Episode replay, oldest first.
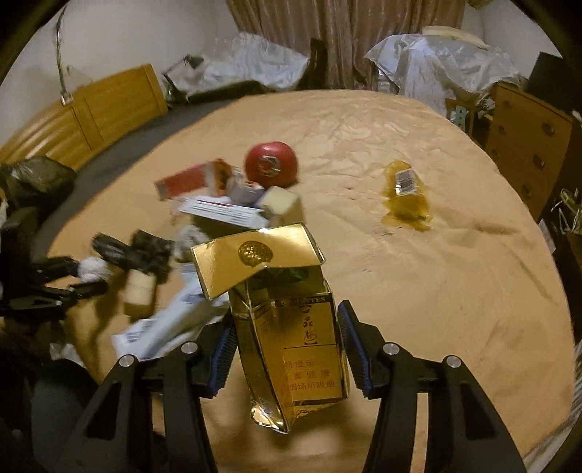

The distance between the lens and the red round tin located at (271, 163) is 0.266 metres.
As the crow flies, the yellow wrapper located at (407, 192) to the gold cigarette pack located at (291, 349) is 0.211 metres.
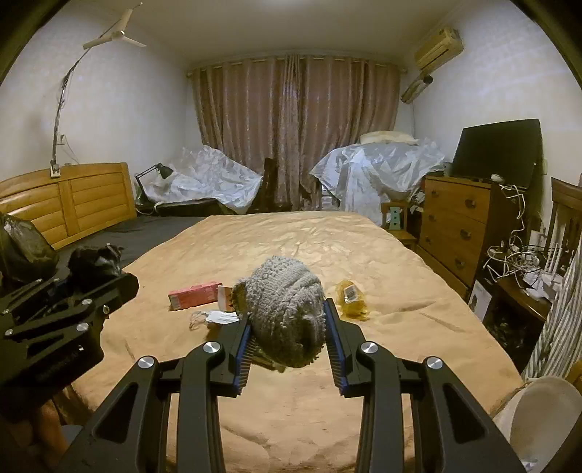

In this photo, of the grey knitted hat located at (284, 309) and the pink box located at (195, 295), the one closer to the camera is the grey knitted hat.
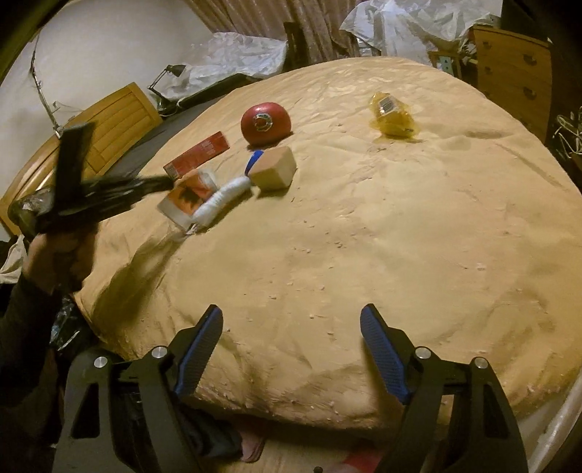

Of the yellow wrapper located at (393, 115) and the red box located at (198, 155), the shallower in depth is the yellow wrapper.
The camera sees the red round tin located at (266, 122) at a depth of 0.282 metres.
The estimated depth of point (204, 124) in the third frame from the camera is 0.658 metres.
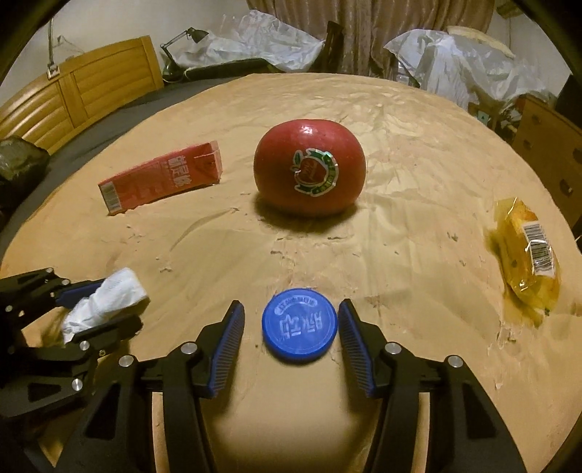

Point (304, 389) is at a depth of 0.095 metres.
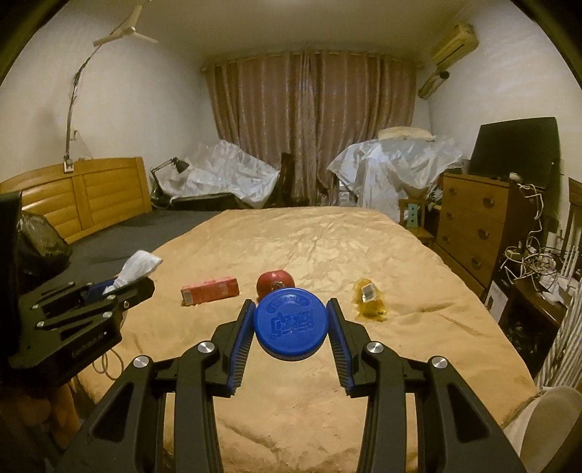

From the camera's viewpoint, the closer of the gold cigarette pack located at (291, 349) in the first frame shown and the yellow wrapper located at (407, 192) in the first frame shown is the gold cigarette pack.
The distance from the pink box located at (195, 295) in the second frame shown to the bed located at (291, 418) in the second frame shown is 0.325 metres.
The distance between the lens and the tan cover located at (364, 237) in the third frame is 0.164 metres.
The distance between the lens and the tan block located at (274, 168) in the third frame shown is 0.217 metres.
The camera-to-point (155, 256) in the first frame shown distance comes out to 0.222 metres.
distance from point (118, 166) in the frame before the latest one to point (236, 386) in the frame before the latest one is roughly 0.332 metres
